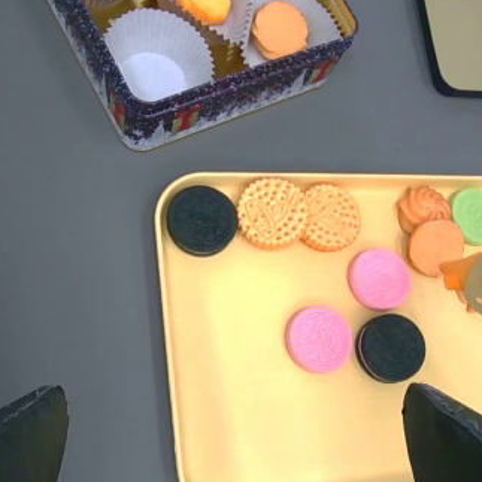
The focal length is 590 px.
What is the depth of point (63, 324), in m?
0.351
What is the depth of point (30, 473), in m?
0.124
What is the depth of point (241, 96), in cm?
38.4
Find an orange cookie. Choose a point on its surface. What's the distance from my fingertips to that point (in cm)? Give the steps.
Where the fingertips would meet: pixel (233, 400), depth ≈ 14.9 cm
Orange cookie: pixel (434, 248), depth ≈ 40.9 cm
Forward = object depth − fingertip depth = 40.9 − 14.9 = 26.0 cm
Right of the fingertips ≈ 14.3 cm
Down from the fingertips ≈ -7.3 cm
Straight-line distance = √(forward² + right² + down²) = √(26.0² + 14.3² + (-7.3)²) = 30.6 cm
